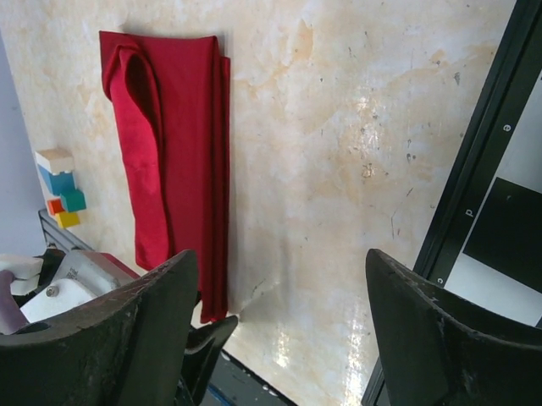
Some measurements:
[INFO] the surface at (x=301, y=140) or the surface at (x=396, y=57) nearer camera: The surface at (x=396, y=57).
[INFO] the surface at (x=299, y=278) depth (from camera): 26.0cm.
[INFO] the surface at (x=163, y=368) depth from viewpoint: 10.8cm.
[INFO] closer: the surface at (x=214, y=86) or the surface at (x=530, y=183): The surface at (x=530, y=183).
[INFO] the surface at (x=368, y=333) camera range: 22.5cm.
